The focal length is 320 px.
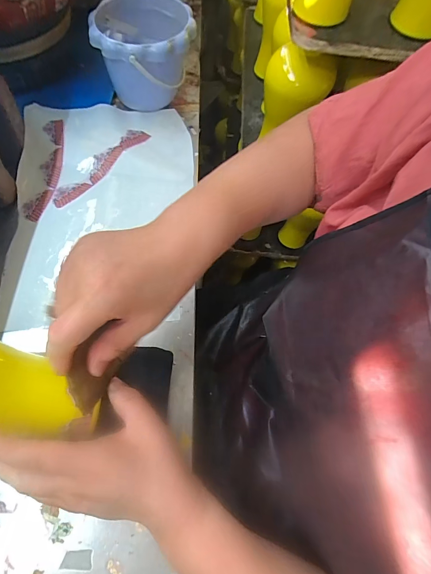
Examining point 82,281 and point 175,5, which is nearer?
point 82,281

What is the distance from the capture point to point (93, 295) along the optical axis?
0.637 ft

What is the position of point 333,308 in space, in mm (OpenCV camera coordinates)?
(81, 17, 242)

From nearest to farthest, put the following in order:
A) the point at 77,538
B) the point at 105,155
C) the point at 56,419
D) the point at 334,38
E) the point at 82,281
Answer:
the point at 82,281, the point at 56,419, the point at 77,538, the point at 334,38, the point at 105,155

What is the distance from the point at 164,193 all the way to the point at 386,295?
37.5 cm

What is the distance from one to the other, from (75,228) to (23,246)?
0.08 metres

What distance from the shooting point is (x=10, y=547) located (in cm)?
27.3

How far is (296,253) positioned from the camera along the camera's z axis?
0.86 meters

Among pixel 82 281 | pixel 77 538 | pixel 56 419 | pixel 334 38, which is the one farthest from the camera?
pixel 334 38

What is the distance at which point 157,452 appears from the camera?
0.23 meters

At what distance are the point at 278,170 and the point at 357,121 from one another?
0.219ft

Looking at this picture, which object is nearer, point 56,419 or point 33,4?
point 56,419

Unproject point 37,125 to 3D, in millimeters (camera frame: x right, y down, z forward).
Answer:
(-298, -265, 514)

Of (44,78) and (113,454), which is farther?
(44,78)

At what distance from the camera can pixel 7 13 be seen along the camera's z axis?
1.395 feet

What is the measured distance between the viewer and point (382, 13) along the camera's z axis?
0.47 m

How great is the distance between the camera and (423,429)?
0.581 feet

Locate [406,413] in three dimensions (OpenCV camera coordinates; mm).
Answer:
(100, 70, 185)

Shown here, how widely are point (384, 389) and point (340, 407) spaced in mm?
36

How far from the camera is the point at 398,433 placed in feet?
0.61

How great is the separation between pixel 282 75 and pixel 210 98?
1.515 ft

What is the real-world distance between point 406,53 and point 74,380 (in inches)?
20.46

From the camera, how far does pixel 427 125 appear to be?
230 millimetres
